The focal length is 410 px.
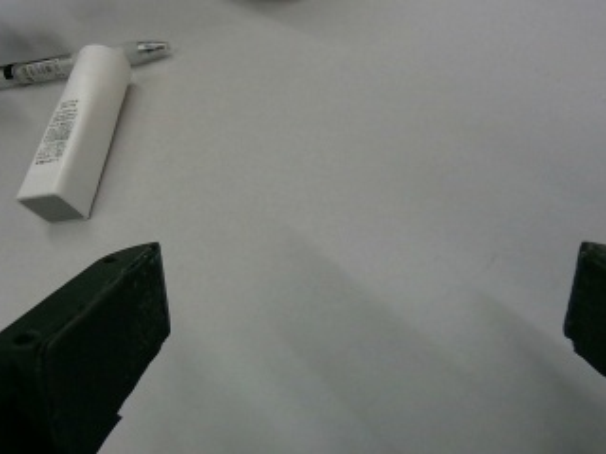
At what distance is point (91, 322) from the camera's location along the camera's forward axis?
6.8 centimetres

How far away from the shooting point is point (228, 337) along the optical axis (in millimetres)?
134

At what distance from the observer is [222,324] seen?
137mm

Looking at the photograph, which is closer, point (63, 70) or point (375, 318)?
point (375, 318)

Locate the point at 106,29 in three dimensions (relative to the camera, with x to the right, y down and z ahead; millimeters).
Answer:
(-122, -124, 262)

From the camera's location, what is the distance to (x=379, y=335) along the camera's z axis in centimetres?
12.3

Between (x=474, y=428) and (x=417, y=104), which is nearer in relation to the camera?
(x=474, y=428)

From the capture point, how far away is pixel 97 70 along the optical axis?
7.74 inches

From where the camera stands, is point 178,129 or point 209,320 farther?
point 178,129

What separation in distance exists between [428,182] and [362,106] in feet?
0.163

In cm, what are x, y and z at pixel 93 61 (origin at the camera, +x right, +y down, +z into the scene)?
(-9.8, -7.8, 19.9)

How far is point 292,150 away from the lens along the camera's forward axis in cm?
17.1

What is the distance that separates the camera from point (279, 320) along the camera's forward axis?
133 mm

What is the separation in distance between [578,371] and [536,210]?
52 mm

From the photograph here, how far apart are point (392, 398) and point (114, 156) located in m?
0.160

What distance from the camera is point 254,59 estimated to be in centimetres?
21.1

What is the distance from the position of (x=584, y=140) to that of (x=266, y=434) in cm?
14.5
